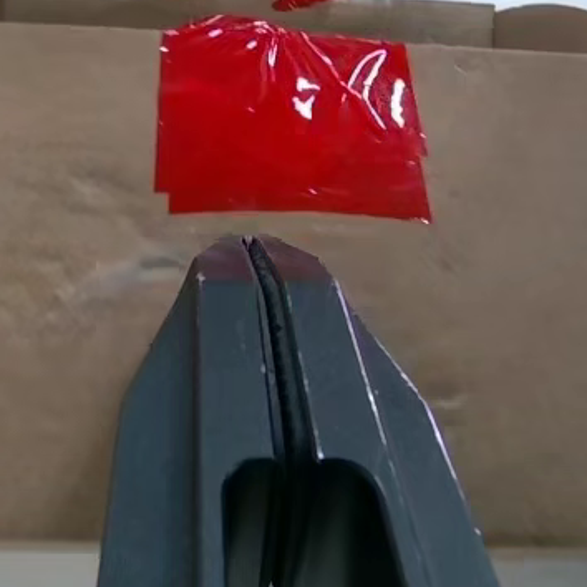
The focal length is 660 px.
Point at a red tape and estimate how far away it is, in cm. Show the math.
Pixel: (292, 121)
Edge pixels: (158, 113), (420, 122)
Apparent size = √((420 − 158)² + (122 − 113)²) = 262 px
Physical size ≈ 4.8 cm
Depth = focal length × physical size ÷ apparent size = 660 × 4.8 ÷ 262 = 12.1 cm
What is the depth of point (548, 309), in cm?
10.2
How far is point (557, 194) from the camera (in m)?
0.115
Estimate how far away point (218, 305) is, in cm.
7.7
